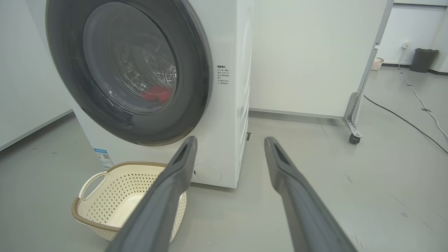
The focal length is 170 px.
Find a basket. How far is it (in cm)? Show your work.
Location: (102, 211)
Opposite edges: (88, 226), (134, 162)
Size in pixels = √((134 - 88)² + (226 - 162)²) = 79 px
Actual size ≈ 22.6 cm
Depth = focal length · actual size / size in pixels = 170 · 22.6 / 79 = 48.6 cm
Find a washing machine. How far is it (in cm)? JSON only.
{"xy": [151, 55], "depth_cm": 49.7}
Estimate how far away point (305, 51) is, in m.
0.83
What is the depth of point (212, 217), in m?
0.57
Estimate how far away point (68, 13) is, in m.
0.39
